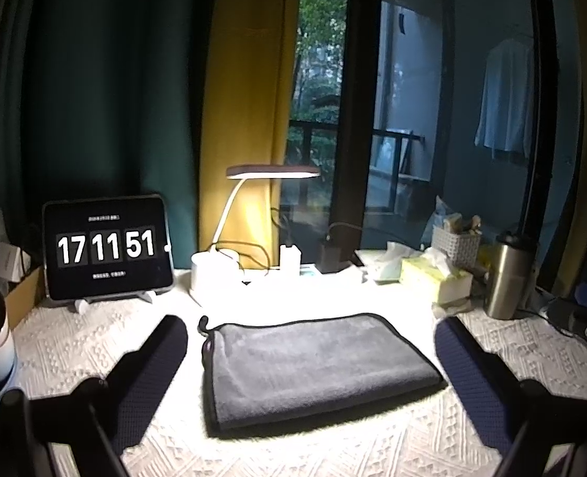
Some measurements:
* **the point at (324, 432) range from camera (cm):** 30.6
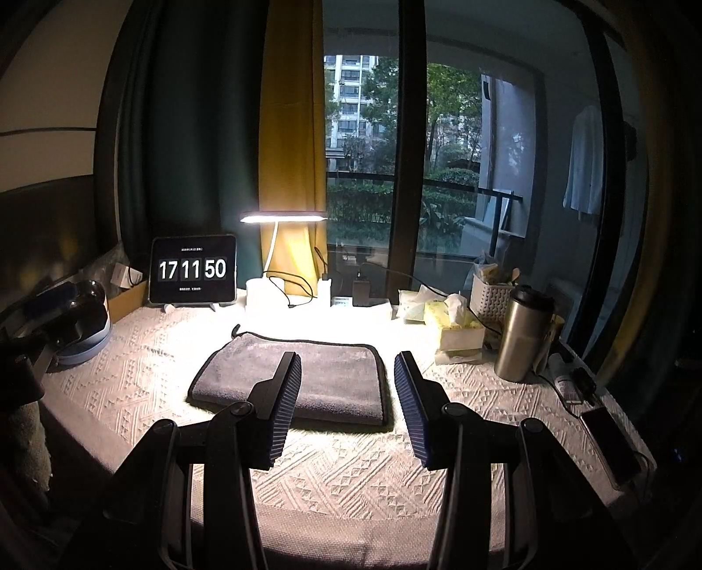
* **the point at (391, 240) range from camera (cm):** 78.1
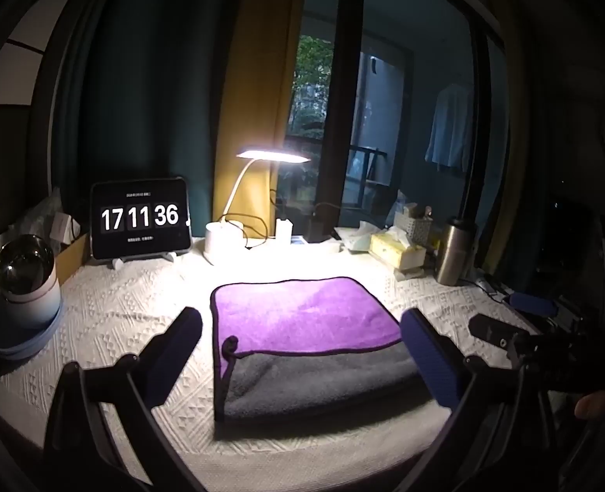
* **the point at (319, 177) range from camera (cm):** 78.6
